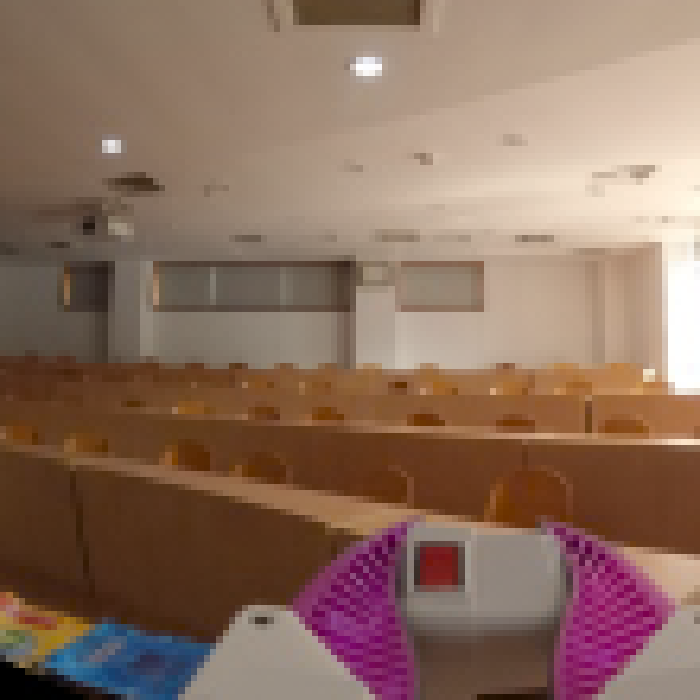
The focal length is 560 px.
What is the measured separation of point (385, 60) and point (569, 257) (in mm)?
5671

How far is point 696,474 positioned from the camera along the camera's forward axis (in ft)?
7.000

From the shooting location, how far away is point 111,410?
14.306 ft

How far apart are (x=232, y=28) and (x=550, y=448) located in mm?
2434

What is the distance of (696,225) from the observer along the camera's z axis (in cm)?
497.4

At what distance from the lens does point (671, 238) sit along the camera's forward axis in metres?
5.601

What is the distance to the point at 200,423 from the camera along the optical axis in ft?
12.722

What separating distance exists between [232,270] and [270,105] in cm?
560.4

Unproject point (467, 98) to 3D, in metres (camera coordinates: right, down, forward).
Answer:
(0.484, -1.116, 2.258)

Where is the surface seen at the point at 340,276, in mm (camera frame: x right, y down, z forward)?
(-147, -986, 7569)

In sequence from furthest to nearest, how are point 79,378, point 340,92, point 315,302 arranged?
1. point 315,302
2. point 79,378
3. point 340,92

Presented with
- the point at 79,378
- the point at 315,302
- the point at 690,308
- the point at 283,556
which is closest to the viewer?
the point at 283,556

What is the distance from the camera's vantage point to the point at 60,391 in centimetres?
607.4

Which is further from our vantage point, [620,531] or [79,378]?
[79,378]

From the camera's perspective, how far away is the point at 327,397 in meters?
4.643

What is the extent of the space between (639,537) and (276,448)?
2282 millimetres

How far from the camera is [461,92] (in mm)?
2196

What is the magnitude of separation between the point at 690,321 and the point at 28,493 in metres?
6.682

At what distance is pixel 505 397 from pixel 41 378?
559.9cm

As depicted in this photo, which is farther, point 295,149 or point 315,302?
point 315,302

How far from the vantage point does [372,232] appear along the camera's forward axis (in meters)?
5.479

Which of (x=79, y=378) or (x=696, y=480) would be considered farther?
(x=79, y=378)

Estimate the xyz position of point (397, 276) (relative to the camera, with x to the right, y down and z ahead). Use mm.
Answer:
(612, -957, 7257)
